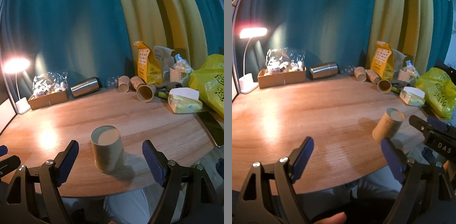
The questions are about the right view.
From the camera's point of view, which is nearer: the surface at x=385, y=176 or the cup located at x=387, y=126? the cup located at x=387, y=126
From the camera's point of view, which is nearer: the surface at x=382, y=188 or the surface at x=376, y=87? the surface at x=382, y=188
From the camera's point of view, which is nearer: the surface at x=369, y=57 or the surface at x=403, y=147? the surface at x=403, y=147
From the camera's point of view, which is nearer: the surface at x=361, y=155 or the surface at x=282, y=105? the surface at x=361, y=155
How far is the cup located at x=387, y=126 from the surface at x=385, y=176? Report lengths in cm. 21.7 cm
